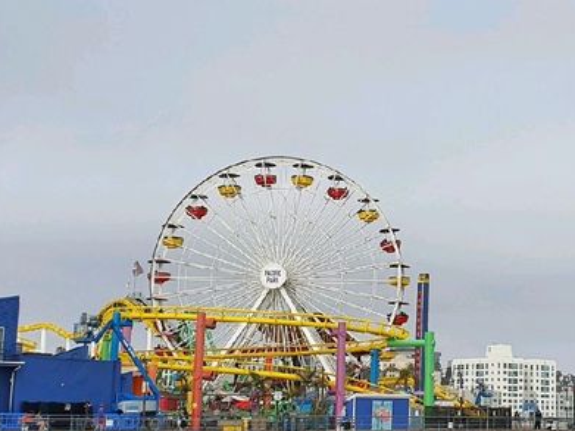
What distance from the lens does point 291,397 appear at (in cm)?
6958

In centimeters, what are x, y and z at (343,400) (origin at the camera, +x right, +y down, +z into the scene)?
(318, 1055, 5495)

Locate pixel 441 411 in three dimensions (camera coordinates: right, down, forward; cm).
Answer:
(990, 1255, 6209)

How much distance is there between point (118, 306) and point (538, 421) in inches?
1063

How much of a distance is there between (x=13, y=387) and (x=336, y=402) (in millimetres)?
19231

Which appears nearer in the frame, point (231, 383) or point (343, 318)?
point (343, 318)

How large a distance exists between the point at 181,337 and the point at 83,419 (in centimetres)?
2908

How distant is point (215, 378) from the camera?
7390 centimetres

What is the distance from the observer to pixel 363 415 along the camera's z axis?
52.8 metres

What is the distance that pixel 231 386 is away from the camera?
7758 centimetres

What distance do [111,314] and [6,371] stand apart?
53.4ft

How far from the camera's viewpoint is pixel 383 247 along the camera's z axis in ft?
233

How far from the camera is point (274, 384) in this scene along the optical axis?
74171 mm

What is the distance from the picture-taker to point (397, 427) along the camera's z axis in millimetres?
52669

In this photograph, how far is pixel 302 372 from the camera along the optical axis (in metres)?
68.5

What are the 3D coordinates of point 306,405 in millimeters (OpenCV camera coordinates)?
(1299, 12872, 65372)

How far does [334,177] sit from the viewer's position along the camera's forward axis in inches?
2806

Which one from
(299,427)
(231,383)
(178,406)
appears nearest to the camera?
(299,427)

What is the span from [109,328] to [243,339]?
15224 mm

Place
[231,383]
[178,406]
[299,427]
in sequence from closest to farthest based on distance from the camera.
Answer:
[299,427] → [178,406] → [231,383]

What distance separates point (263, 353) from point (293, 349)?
261 inches

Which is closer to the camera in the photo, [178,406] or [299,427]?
[299,427]
